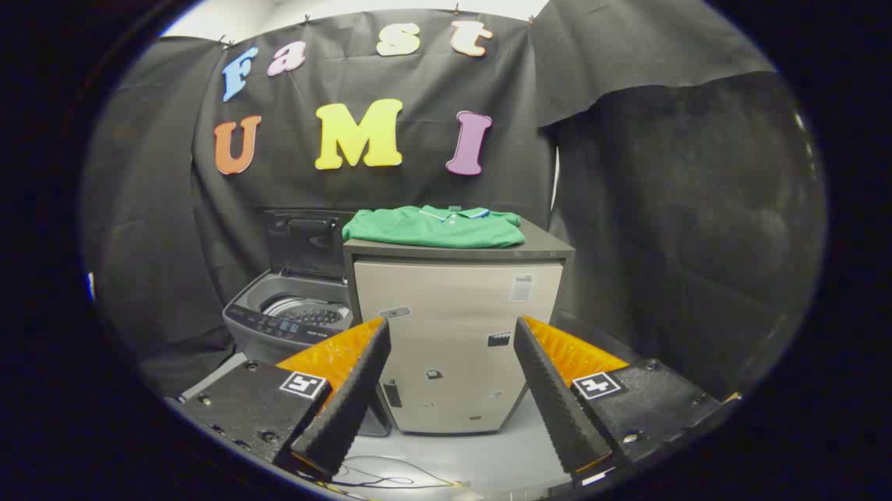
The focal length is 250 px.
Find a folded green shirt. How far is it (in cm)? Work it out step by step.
Position in the image: (434, 227)
Edge pixels: (347, 222), (521, 230)
Apparent size = sqrt((521 - 347)^2 + (230 - 222)^2) = 174 px
Physical size ≈ 30.8 cm
Depth = focal length * physical size / apparent size = 250 * 30.8 / 174 = 44.3 cm
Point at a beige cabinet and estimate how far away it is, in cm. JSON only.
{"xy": [456, 337], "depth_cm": 42.6}
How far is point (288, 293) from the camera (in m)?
0.670
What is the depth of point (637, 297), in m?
0.534
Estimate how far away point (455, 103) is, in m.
0.928
